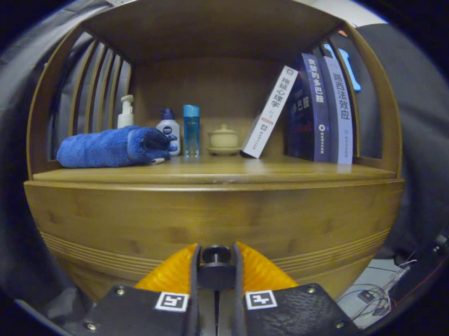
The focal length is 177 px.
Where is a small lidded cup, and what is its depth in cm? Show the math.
Location: (223, 139)
Endpoints: (209, 140), (239, 140)
Size in the image = 239 − 209 = 30 px
Physical size ≈ 6.9 cm
Depth = focal length × physical size ÷ size in the image = 177 × 6.9 ÷ 30 = 40.7 cm
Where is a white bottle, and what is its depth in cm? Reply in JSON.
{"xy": [169, 130], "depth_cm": 41.9}
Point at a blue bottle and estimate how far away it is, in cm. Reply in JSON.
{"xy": [191, 130], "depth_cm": 41.3}
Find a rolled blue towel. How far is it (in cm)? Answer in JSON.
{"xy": [111, 147], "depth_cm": 20.0}
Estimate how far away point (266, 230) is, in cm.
15.9
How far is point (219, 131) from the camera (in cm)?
39.1
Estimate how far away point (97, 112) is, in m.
0.303
